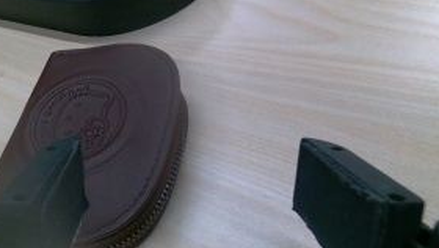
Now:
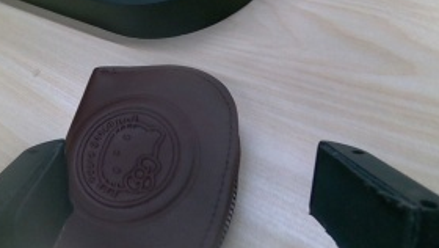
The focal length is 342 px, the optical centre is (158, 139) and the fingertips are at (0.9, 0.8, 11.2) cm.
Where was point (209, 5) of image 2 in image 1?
out of view
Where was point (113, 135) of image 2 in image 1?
[65, 104]
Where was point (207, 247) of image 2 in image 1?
[150, 188]
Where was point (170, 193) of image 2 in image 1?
[116, 146]
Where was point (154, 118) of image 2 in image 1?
[103, 85]
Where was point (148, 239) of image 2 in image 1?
[94, 187]
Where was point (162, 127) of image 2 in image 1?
[110, 92]
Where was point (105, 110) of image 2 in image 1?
[59, 84]
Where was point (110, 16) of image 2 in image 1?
[71, 17]
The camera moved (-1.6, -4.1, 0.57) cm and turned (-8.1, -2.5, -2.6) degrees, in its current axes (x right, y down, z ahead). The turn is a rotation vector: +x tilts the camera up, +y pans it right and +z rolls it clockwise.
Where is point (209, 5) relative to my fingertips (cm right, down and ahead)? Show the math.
In image 1: out of view, so can't triangulate
Depth by eye ~ 19.6 cm
Right of the camera = (x - centre x) * depth / focal length = (209 - 158) * 19.6 / 342 = 2.9 cm
Down from the camera = (y - centre y) * depth / focal length = (5 - 139) * 19.6 / 342 = -7.7 cm
From the fingertips = (right, down, depth) - fingertips = (2.9, -7.7, 19.6) - (0.9, 0.8, 11.2) = (2.0, -8.5, 8.4) cm
Between the fingers? no
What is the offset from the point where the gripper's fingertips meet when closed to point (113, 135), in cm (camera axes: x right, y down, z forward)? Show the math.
In image 1: (65, 104)
Lens distortion: small
Without the rotation = (65, 104) rotated by (8.1, 2.5, 2.6) degrees = (82, 51)
Shift in y = 51 - 135 = -84 px
Pixels from centre = 51 - 139 = -88 px
Depth = (focal length * move down - pixels from centre * move ahead) / shift = (342 * (-4.1) - (-88) * 0.57) / (-84) = (-1402.2 - (-50.16)) / (-84) = -1352.04 / (-84) = 16.1 cm
Right of the camera = (x - centre x) * depth / focal length = (113 - 158) * 16.1 / 342 = -2.1 cm
Down from the camera = (y - centre y) * depth / focal length = (135 - 139) * 16.1 / 342 = -0.2 cm
From the fingertips = (right, down, depth) - fingertips = (-2.1, -0.2, 16.1) - (0.9, 0.8, 11.2) = (-3.0, -1.0, 4.9) cm
Between the fingers? no
